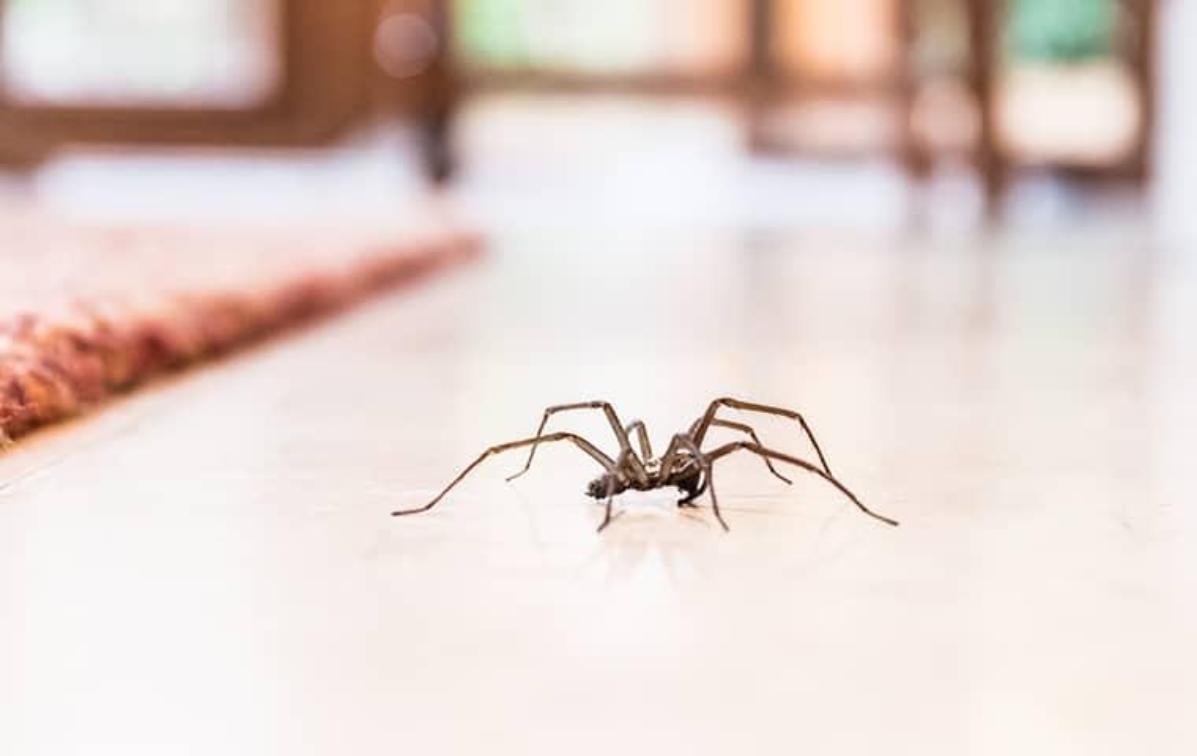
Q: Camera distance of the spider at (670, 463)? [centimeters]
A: 32.0
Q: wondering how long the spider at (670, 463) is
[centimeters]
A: 6.0
